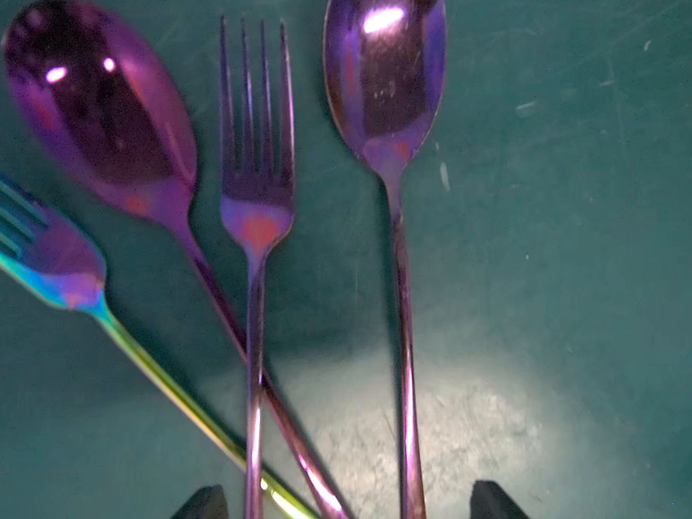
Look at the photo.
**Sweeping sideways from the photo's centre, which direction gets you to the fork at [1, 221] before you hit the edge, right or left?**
left

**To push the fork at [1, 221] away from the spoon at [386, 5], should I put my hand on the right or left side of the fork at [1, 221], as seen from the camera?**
right

